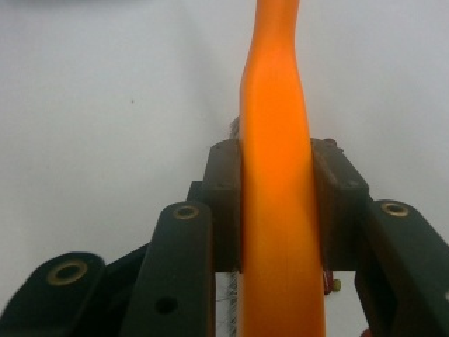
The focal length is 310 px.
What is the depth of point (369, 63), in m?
0.22
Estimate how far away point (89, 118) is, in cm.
19.2
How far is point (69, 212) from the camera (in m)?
0.17
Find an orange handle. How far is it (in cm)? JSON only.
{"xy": [281, 298], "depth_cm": 7.9}
